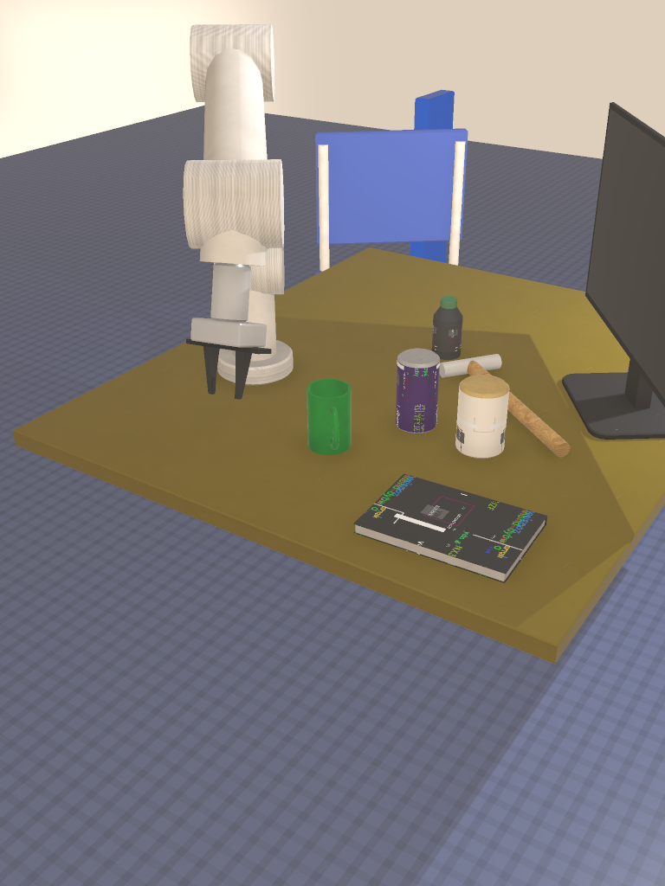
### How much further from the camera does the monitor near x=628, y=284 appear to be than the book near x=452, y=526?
Approximately 28cm.

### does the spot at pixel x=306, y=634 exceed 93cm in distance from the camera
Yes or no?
Yes.

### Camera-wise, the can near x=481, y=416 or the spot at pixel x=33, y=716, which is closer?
The can near x=481, y=416.

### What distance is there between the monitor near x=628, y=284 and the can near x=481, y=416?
Approximately 37cm.

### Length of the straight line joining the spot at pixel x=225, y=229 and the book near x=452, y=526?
Approximately 48cm.

